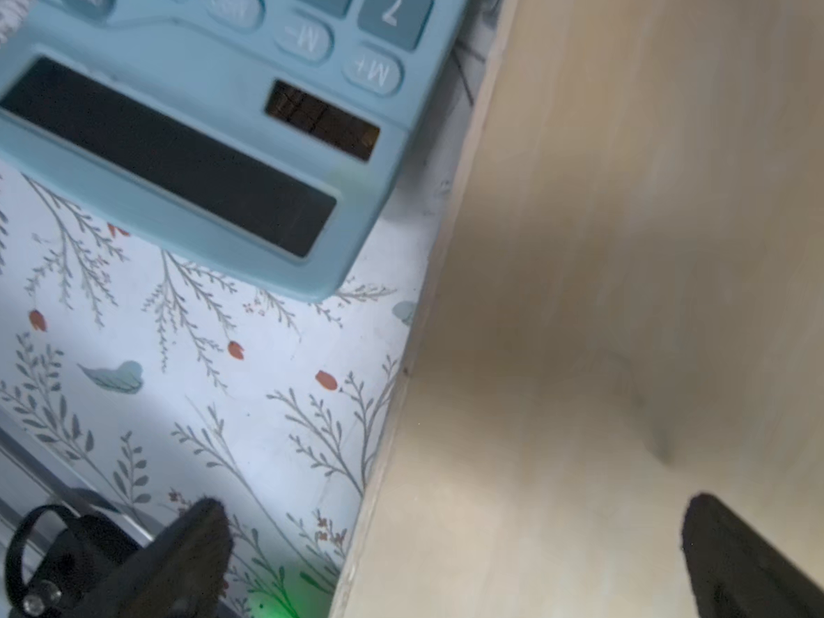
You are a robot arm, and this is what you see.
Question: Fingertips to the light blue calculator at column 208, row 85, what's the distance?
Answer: 4.9 in

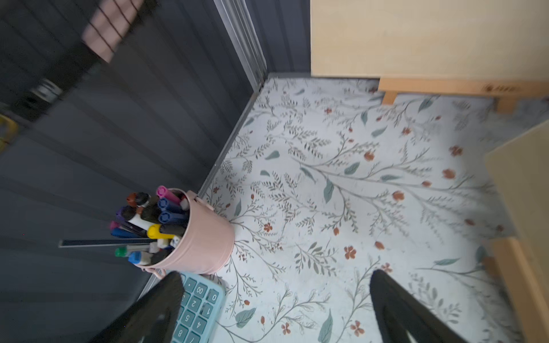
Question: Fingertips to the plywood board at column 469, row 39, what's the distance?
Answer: 14.8 in

